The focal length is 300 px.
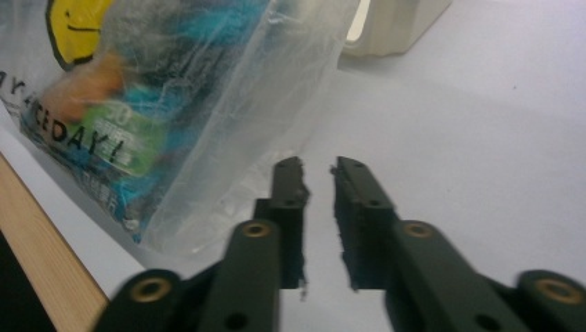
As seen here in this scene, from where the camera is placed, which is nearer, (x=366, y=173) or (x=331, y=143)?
(x=366, y=173)

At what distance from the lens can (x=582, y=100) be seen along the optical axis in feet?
0.76

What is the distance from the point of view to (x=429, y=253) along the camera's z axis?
6.1 centimetres

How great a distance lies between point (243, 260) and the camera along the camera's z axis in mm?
61

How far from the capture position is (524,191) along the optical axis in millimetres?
188

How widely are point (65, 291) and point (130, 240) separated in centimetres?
4.4

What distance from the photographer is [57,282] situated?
18.6cm

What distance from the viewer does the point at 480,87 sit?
0.25 meters

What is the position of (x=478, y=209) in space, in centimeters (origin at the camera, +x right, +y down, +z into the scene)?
(11.5, 2.7, 18.4)

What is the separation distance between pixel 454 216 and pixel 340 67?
0.574 feet

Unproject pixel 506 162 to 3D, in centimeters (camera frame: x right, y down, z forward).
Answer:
(14.6, -0.2, 20.3)

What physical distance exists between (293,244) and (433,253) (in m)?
0.03

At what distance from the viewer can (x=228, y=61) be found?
0.485 ft

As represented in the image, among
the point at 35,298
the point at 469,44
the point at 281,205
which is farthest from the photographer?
the point at 469,44

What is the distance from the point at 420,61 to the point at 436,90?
1.78 inches

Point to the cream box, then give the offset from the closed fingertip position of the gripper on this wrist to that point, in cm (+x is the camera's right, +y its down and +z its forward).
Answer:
[394,26], offset (8.3, -13.1, 15.7)

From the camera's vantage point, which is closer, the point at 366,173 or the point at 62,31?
the point at 366,173

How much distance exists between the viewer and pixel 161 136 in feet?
0.54
